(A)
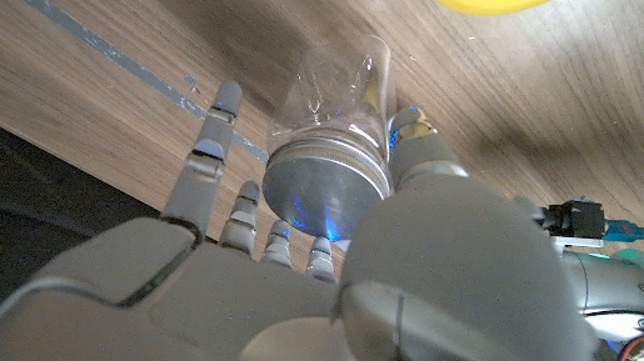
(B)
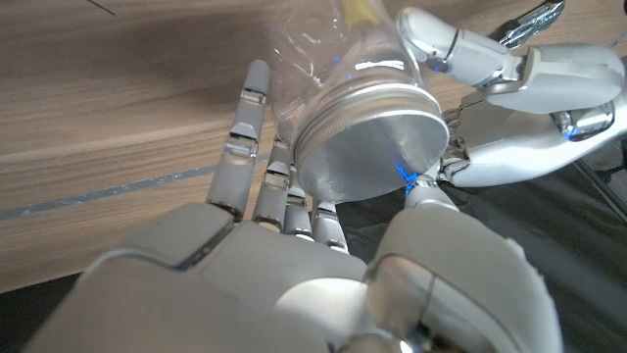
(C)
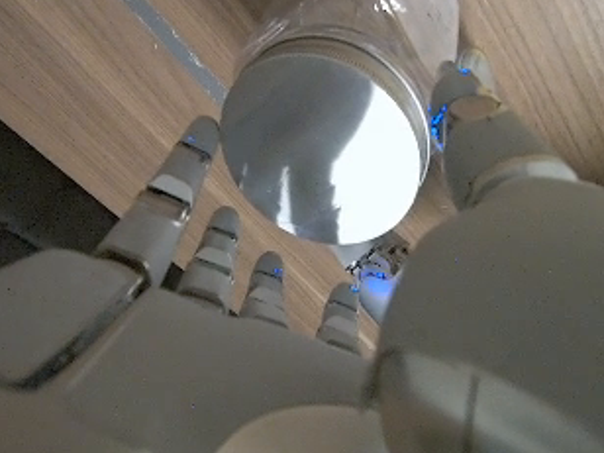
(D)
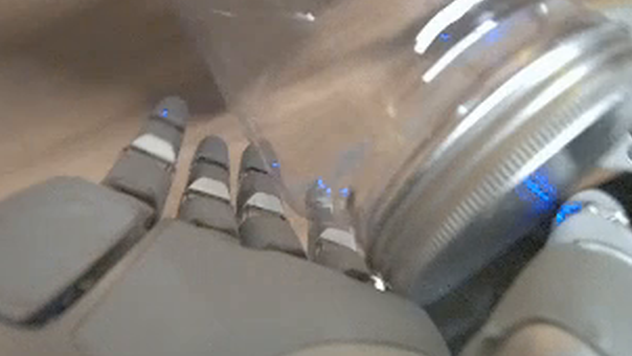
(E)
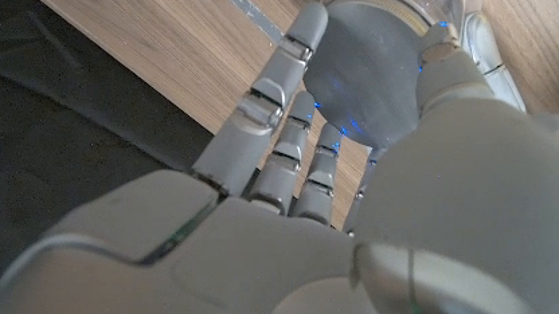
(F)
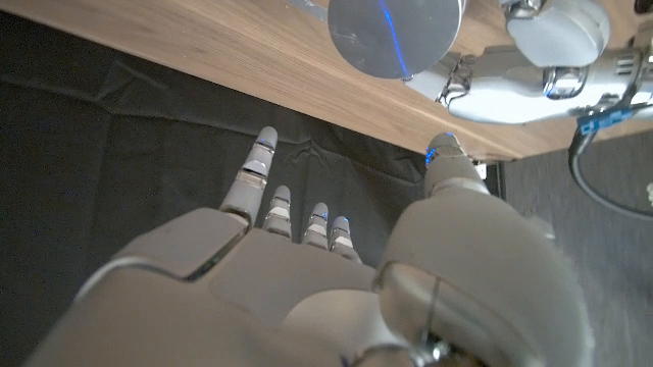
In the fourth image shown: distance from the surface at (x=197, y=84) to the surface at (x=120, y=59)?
4.2 centimetres

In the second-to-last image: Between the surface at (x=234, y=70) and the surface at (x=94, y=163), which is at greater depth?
the surface at (x=94, y=163)

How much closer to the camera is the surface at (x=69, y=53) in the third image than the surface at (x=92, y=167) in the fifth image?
11.2 centimetres

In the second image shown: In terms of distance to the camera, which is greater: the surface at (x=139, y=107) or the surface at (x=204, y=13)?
the surface at (x=139, y=107)

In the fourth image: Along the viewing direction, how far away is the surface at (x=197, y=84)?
23.9 centimetres

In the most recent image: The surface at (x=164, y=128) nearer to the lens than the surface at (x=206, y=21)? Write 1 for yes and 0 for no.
0

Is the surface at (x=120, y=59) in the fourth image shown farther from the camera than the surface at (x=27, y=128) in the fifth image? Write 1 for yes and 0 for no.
0

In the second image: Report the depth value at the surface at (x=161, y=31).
16.2 centimetres

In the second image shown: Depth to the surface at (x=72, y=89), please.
17.4 centimetres

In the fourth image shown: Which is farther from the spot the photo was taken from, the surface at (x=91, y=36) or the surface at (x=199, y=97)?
the surface at (x=199, y=97)

